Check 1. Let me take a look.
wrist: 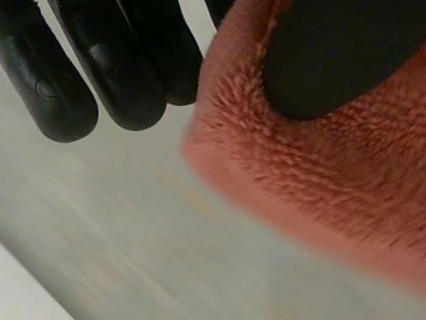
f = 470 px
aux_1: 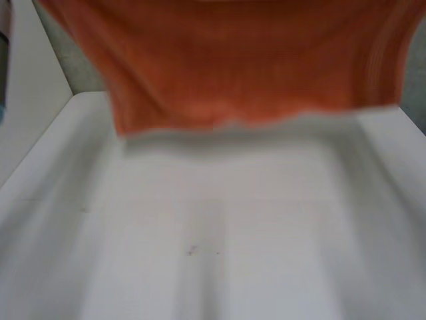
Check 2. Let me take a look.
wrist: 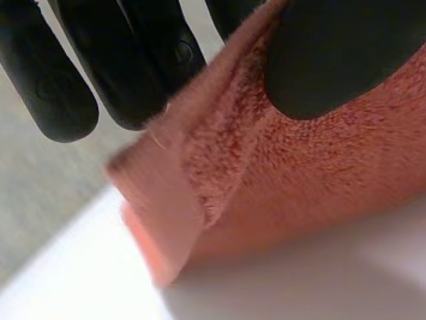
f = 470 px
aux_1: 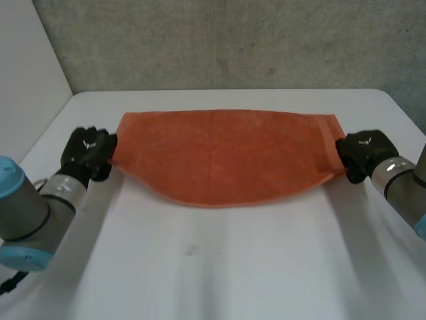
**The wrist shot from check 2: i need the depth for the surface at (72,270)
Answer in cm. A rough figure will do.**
46 cm.

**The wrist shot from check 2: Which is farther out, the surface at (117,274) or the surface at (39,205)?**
The surface at (39,205).

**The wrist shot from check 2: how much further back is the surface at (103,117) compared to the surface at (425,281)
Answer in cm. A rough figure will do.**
44 cm.

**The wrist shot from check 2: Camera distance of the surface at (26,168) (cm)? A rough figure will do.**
59 cm.

